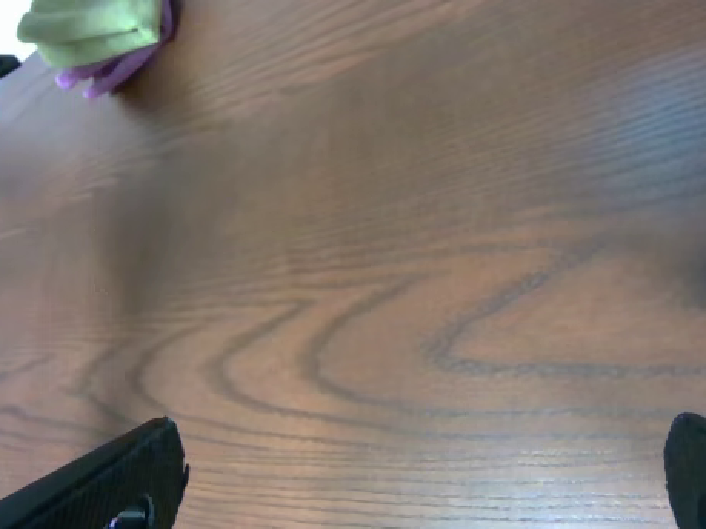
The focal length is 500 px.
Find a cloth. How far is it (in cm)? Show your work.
Position in the image: (83, 31)
Endpoints: (17, 33), (160, 33)
Apparent size = 160 - 17 = 143 px
True size: about 14.7 cm
Distance from the camera = focal length * true size / apparent size = 500 * 14.7 / 143 = 51.4 cm
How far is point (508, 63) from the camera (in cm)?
29.8
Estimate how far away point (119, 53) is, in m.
0.54
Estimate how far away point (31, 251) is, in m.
0.62
